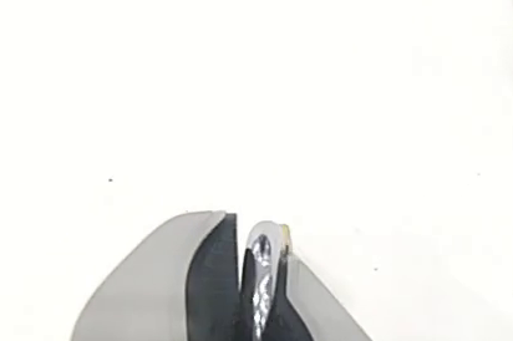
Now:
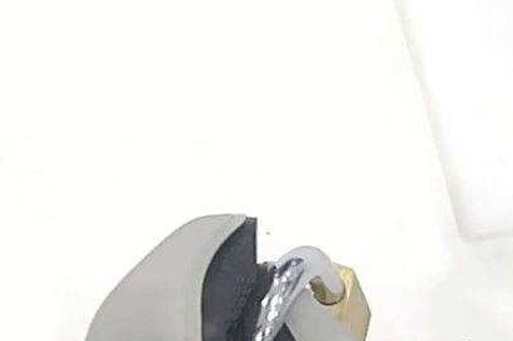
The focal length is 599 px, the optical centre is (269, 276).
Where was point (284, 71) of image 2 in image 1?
[402, 103]
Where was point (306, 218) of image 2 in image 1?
[418, 256]
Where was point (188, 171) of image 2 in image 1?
[299, 201]
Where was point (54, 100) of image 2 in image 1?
[169, 123]
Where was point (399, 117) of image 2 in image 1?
out of view
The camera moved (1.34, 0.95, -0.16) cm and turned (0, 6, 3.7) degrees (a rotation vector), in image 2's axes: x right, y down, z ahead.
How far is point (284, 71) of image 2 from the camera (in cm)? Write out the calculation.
In image 1: (402, 103)
Lens distortion: small
Without the rotation = (402, 103) rotated by (0, -6, -3.7) degrees = (326, 100)
Shift in x = 326 - 284 = 42 px
Pixels from centre = 326 - 269 = 57 px
Depth = (focal length * move right - pixels from centre * move ahead) / shift = (599 * 1.34 - 57 * (-0.16)) / 42 = (802.66 - (-9.12)) / 42 = 811.78 / 42 = 19.3 cm
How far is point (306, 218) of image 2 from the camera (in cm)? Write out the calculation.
In image 1: (418, 256)
Lens distortion: small
Without the rotation = (418, 256) rotated by (0, -6, -3.7) degrees = (351, 249)
Shift in x = 351 - 306 = 45 px
Pixels from centre = 351 - 269 = 82 px
Depth = (focal length * move right - pixels from centre * move ahead) / shift = (599 * 1.34 - 82 * (-0.16)) / 45 = (802.66 - (-13.12)) / 45 = 815.78 / 45 = 18.1 cm
